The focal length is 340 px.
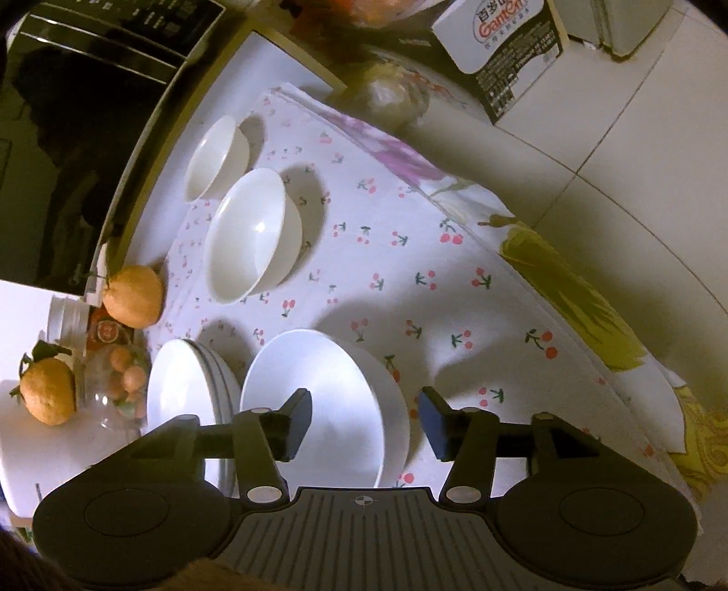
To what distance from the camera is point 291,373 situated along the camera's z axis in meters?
0.19

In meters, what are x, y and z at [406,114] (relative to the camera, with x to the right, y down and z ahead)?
(0.078, -0.373, 0.557)

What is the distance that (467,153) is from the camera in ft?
1.69

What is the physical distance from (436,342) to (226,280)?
0.607 feet

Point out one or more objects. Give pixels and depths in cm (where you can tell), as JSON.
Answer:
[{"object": "black microwave", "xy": [91, 91]}, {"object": "tiled floor", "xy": [637, 182], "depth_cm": 34.2}]

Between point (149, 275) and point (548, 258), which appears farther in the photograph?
point (149, 275)

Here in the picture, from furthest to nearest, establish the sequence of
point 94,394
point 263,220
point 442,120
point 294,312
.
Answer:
point 442,120 → point 94,394 → point 263,220 → point 294,312

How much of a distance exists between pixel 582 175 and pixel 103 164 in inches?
25.20

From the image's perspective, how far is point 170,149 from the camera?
14.37 inches

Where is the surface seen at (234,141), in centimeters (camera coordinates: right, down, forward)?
(-13.5, -17.6, 29.8)

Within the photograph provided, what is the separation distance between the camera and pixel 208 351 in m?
0.27

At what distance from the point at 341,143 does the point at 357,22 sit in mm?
374

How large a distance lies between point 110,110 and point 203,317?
26.9cm

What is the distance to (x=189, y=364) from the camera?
0.30 metres

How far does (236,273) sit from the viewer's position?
27.8 cm

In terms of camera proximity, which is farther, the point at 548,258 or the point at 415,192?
the point at 415,192

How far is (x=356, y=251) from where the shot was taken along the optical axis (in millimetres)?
219

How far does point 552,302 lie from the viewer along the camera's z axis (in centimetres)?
14.4
